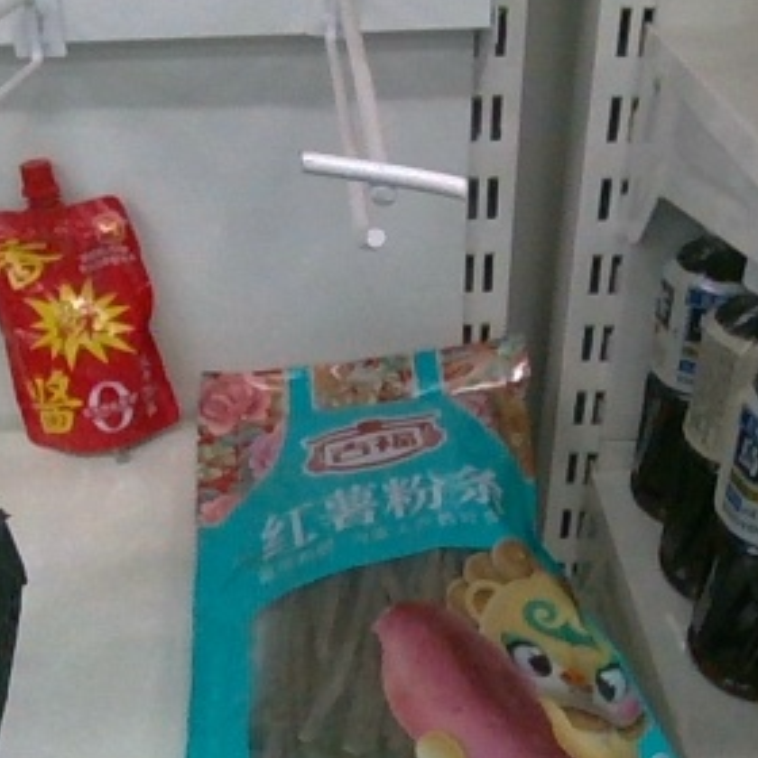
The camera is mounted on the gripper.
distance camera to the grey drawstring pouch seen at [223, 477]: not found
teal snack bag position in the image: [418, 705]
